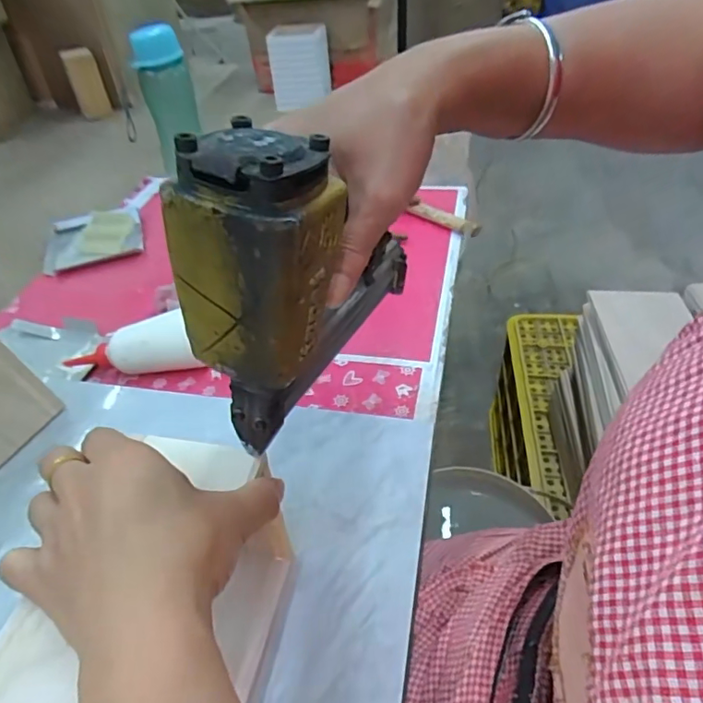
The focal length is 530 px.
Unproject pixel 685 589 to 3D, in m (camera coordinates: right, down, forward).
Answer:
(0.091, 0.065, 0.144)

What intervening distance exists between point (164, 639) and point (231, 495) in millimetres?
90

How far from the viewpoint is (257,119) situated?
4.234ft

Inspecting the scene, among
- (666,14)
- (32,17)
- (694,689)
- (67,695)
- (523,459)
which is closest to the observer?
(694,689)

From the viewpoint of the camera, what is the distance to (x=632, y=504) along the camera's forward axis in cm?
18.3

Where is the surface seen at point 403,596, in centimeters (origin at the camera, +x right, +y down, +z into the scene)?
(3.6, 16.8, 36.6)

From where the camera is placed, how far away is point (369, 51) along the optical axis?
1.130 meters

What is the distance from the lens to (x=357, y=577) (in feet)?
1.236

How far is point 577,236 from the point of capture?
1.986 meters

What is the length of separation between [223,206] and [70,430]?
389 millimetres

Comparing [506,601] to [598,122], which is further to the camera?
[506,601]

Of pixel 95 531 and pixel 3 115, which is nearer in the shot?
pixel 95 531

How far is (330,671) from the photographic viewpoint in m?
0.333

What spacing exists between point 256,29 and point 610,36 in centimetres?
112.0

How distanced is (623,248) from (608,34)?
5.986 feet

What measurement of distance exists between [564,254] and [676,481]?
1879 mm

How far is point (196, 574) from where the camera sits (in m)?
0.202

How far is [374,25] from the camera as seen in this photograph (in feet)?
3.848

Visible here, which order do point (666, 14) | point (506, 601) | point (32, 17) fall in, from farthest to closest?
point (32, 17), point (506, 601), point (666, 14)

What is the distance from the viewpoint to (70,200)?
0.943 meters

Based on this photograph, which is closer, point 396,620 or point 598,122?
point 598,122

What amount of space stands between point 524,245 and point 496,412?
875mm

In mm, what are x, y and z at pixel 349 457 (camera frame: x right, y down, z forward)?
(-2, 91, 457)
